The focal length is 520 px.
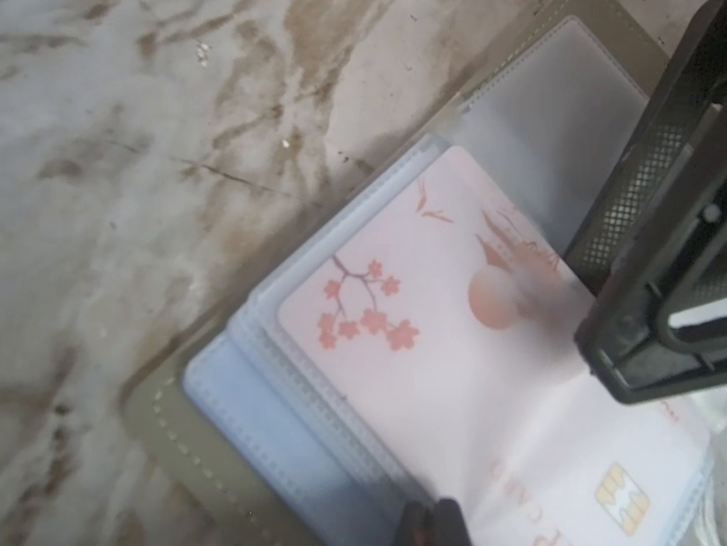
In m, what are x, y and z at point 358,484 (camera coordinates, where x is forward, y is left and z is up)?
(0.097, 0.000, -0.035)

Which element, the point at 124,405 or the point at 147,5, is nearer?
the point at 124,405

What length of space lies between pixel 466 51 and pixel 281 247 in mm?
76

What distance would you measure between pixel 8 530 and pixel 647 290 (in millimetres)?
109

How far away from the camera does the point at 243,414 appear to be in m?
0.098

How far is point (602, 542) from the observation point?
0.325 feet

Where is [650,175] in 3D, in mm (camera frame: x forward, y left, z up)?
(108, -64, 20)

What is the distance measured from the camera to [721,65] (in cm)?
10.2

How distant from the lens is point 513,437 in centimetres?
10.1

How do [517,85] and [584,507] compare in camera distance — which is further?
[517,85]

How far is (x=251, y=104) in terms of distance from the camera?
0.402ft

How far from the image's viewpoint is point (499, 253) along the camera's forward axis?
0.111 meters

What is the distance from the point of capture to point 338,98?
0.129 meters

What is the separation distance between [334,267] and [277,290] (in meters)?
0.011

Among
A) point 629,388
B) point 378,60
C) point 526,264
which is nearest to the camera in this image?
point 629,388

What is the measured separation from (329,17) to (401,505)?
0.109m

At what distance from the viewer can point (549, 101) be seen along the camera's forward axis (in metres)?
0.147
